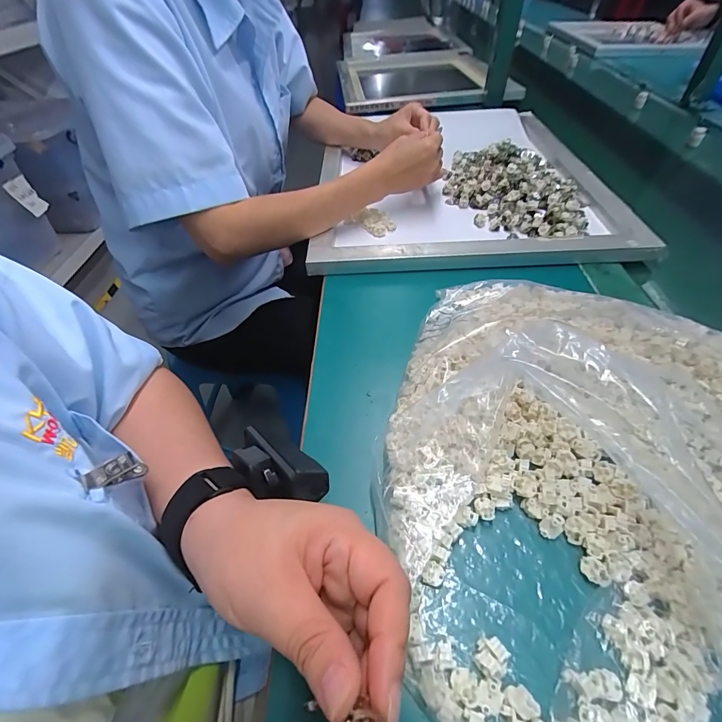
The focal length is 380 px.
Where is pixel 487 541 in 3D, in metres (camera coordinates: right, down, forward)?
(0.085, 0.120, 0.252)

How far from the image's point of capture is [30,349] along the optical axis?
0.209 m

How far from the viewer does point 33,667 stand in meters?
0.145

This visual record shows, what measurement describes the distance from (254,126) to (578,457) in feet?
1.856

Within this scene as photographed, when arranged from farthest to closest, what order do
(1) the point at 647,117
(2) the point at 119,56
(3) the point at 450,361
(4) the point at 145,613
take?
(1) the point at 647,117 → (2) the point at 119,56 → (3) the point at 450,361 → (4) the point at 145,613

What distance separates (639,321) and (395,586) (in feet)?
1.074

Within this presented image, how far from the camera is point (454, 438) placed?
0.903 ft

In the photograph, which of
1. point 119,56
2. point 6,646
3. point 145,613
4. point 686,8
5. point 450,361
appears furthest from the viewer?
point 686,8

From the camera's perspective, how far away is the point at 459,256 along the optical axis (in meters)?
0.447

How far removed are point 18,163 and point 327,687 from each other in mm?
2149

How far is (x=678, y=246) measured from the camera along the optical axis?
1.909 ft

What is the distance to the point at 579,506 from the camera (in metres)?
0.254

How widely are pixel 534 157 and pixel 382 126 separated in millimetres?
253

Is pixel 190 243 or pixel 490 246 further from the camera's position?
pixel 190 243

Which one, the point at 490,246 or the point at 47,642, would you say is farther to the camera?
the point at 490,246

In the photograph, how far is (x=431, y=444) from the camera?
27.1 cm

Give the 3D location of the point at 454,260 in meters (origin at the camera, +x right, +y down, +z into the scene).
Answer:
(0.112, -0.120, 0.451)

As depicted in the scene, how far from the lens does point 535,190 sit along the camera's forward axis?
52.7 centimetres

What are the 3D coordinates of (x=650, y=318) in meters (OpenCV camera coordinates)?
(0.259, -0.038, 0.338)

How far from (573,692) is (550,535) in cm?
8.0

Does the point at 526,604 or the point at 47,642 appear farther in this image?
the point at 526,604

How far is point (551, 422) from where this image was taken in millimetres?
288

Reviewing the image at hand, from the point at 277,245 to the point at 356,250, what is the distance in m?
0.104
